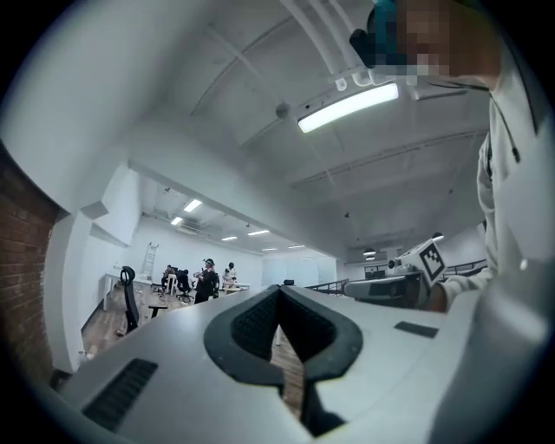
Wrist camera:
- which nearer the point at (338, 128) vs the point at (289, 214): The point at (338, 128).
- camera range to the point at (289, 160): 261cm.
- the point at (363, 149) depth estimate: 215cm.
